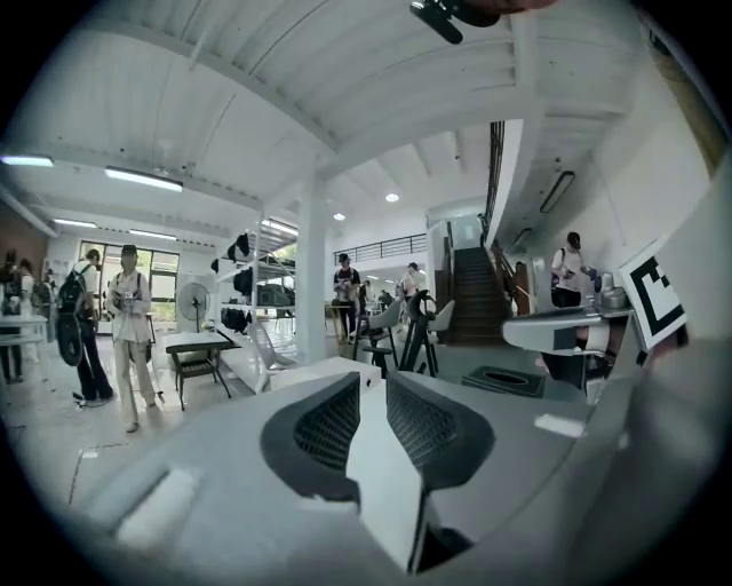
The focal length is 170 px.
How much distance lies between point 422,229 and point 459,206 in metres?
1.85

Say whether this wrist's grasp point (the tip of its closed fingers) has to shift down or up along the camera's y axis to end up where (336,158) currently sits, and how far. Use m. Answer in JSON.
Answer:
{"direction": "up", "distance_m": 1.465}

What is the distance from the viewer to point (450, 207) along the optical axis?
6.25 metres

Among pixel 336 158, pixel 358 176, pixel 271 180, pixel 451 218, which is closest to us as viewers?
pixel 336 158

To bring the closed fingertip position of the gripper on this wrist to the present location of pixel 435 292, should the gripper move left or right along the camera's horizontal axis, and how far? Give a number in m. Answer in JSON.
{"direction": "right", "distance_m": 1.143}

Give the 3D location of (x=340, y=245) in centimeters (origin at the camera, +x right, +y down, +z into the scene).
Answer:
(-121.0, -186.3, 747.1)

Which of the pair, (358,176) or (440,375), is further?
(358,176)

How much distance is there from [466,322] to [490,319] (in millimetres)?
470

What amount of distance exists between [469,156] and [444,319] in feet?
20.70

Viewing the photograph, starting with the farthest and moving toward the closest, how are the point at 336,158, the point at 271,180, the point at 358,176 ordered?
the point at 358,176 > the point at 271,180 > the point at 336,158

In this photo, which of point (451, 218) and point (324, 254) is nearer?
point (324, 254)

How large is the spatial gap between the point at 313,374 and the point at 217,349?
1.69 meters

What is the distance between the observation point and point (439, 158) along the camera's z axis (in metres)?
4.98

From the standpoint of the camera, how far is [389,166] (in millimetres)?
5455

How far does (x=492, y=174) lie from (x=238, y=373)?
18.727 ft

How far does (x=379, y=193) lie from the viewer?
6671mm

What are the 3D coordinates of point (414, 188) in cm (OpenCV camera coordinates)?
(195.5, -412.3, 645.4)

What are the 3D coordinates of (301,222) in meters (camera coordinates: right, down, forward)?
(-0.735, -0.721, 1.780)

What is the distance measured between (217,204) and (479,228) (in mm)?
8218

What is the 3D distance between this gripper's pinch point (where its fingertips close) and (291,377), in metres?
0.52

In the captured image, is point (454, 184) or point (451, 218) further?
point (451, 218)

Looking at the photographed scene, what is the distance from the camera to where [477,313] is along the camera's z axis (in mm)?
3176

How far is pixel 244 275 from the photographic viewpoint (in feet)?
4.71

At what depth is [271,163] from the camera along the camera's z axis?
1793mm

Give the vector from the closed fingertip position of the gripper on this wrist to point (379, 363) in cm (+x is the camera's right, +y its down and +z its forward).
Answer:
(9.1, 59.2, 127.6)

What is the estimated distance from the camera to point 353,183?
18.815ft

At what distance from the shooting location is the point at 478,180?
5299 mm
